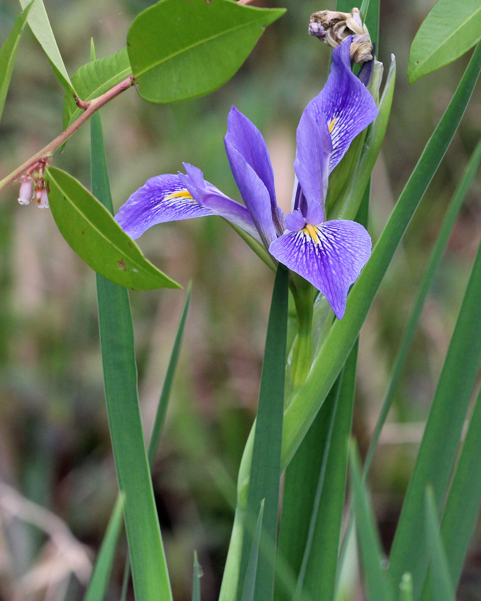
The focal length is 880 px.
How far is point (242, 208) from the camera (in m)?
0.32
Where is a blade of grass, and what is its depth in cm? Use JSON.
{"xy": [161, 409], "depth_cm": 35.0}
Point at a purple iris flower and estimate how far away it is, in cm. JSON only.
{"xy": [257, 190], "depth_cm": 30.8}
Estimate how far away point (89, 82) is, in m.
0.30
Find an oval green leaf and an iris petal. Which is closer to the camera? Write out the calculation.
Oval green leaf: at (100, 236), depth: about 26.9 cm
Iris petal: at (343, 103), depth: about 31.8 cm
Comparison: 26.9 < 31.8
Closer to the camera: oval green leaf
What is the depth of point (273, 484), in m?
0.31
